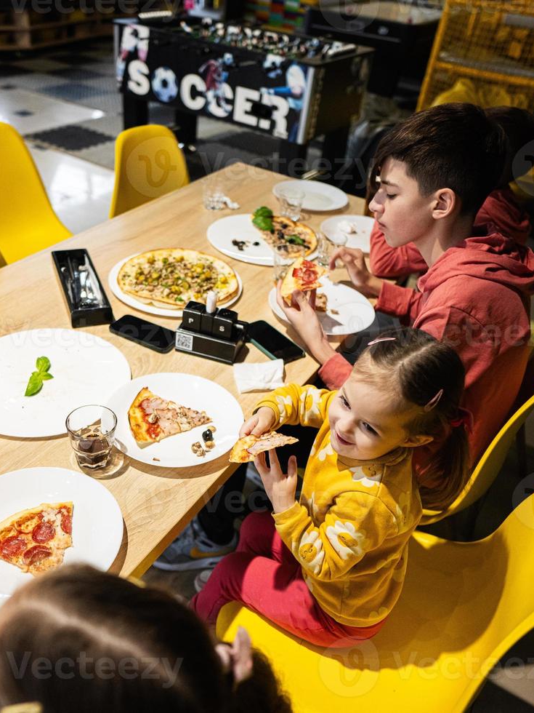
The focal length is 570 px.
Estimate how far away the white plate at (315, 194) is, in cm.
243.4
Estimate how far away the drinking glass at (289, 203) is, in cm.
221.5
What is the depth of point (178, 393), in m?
1.296
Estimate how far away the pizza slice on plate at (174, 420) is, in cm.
128.3
